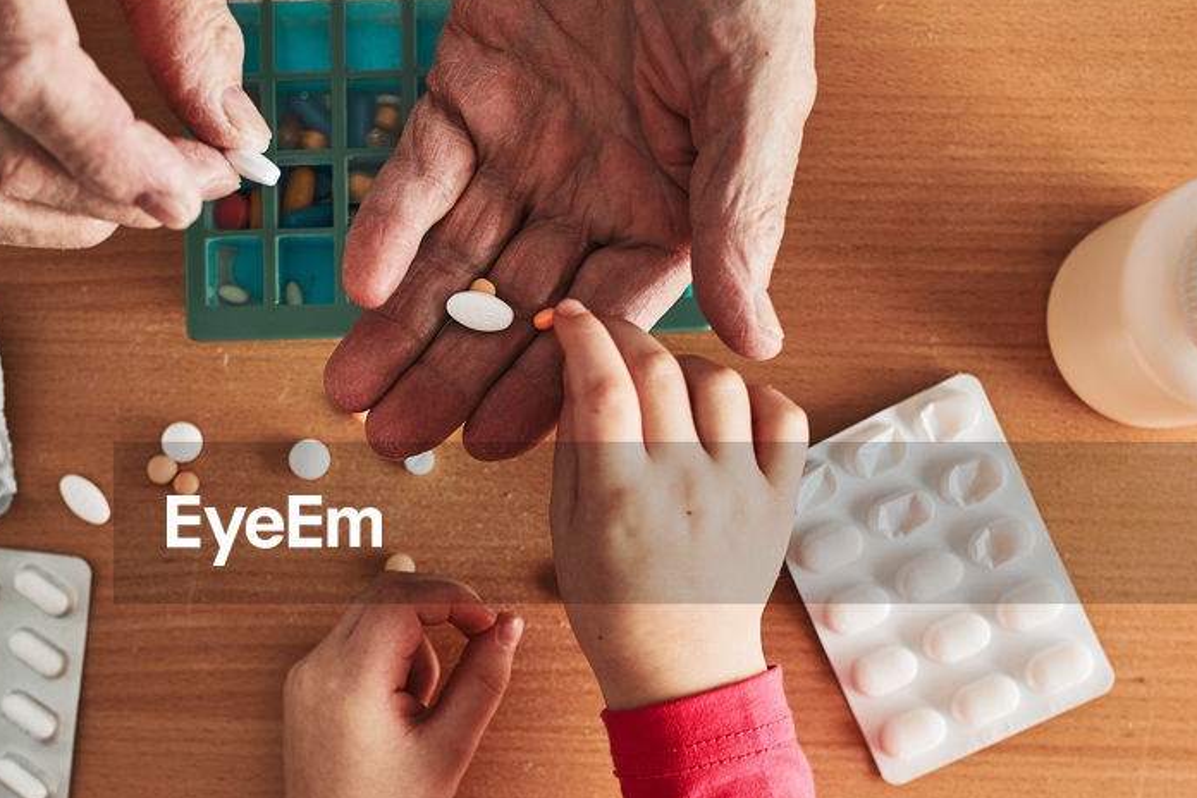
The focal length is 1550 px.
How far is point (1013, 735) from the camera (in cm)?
41.3
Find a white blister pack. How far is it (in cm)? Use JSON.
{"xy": [938, 582], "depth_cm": 40.9}
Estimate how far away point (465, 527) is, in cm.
41.9
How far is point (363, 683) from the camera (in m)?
0.395
